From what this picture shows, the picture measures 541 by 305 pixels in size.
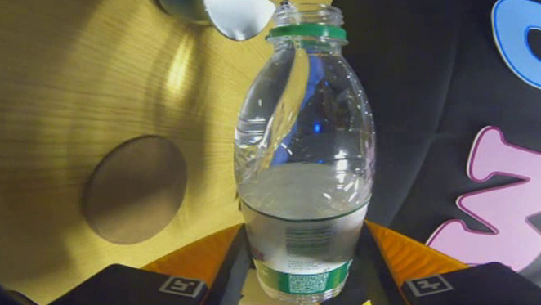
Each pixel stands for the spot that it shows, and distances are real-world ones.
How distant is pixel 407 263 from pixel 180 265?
10.3cm

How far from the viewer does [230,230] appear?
0.143 m

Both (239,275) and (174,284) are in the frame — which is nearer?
(174,284)

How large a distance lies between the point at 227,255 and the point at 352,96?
0.336ft

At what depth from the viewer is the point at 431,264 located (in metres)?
0.080

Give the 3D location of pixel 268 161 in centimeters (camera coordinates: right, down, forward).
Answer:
(-0.1, 0.4, 10.3)

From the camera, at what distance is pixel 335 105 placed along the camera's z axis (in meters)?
0.097

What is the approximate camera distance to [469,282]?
54mm

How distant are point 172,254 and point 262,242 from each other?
1.88 inches

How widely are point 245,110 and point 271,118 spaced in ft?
0.051

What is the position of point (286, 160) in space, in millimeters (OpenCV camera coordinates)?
(6, 4, 101)

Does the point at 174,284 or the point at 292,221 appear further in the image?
the point at 292,221

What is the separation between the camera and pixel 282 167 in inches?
4.00

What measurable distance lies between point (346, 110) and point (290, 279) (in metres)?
0.104

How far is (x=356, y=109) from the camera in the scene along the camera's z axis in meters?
0.099

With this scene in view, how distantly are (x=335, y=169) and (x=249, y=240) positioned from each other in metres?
0.072

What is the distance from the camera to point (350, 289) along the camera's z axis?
17.76 inches

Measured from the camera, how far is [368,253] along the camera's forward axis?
10.7 cm

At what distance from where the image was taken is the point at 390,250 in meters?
0.102

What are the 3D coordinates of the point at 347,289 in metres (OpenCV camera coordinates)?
(0.161, 0.355, 0.455)
